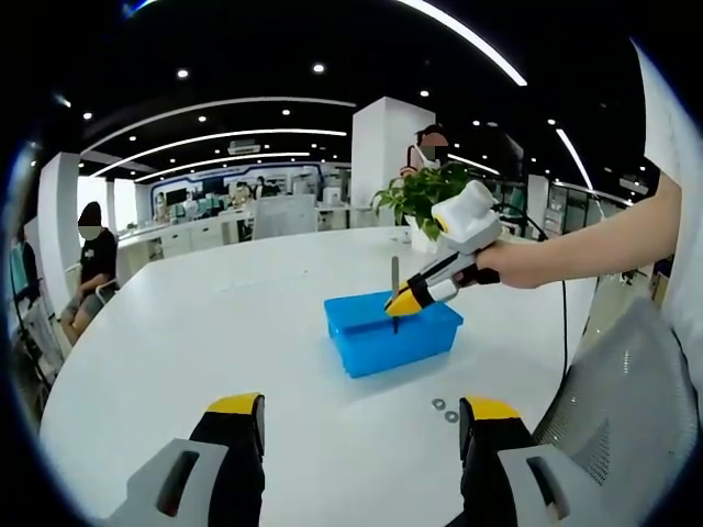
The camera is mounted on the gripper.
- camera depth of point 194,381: 231 millimetres.
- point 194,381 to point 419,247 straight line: 807 millimetres.
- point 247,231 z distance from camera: 3421 millimetres.
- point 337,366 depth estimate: 293 millimetres.
